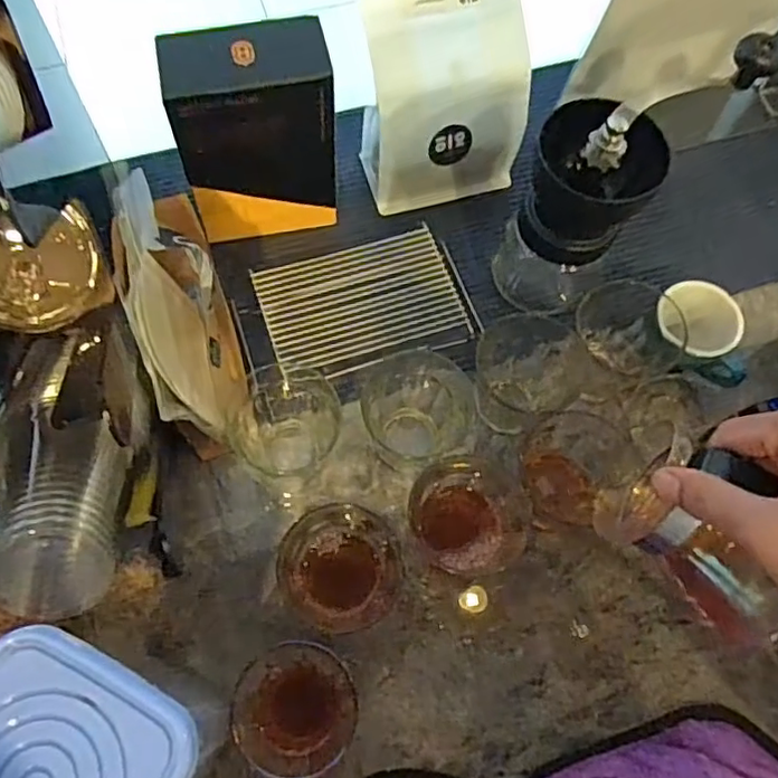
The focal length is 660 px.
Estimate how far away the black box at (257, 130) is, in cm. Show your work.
Edge pixels: (241, 24), (271, 235)
Real span ≈ 16.5 cm
Span in the image = sqrt((271 - 241)^2 + (235 - 24)^2) = 213 px
Depth = focal length * real span / span in the image = 660 * 16.5 / 213 = 51.1 cm
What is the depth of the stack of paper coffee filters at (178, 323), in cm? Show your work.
Edge pixels: (133, 169), (226, 444)
Real span ≈ 21.6 cm
Span in the image = sqrt((226 - 133)^2 + (444 - 169)^2) = 290 px
Depth = focal length * real span / span in the image = 660 * 21.6 / 290 = 49.2 cm
